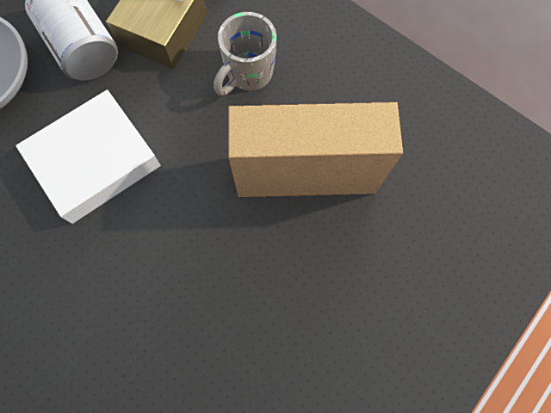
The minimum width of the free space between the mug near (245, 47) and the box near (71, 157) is 10.6 cm.
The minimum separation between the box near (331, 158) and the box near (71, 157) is 9.8 cm.
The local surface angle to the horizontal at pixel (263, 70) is 87 deg.
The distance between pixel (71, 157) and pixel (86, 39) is 14.4 cm.
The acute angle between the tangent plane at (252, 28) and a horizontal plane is 88 deg.
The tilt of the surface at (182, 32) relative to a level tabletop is 90 deg.
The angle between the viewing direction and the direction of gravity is 16 deg.
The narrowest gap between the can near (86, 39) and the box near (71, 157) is 4.4 cm.
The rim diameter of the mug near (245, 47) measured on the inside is 6.1 cm.
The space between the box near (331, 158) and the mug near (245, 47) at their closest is 7.1 cm.
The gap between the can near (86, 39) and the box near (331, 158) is 20.5 cm.
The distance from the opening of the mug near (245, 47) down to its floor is 6.8 cm.
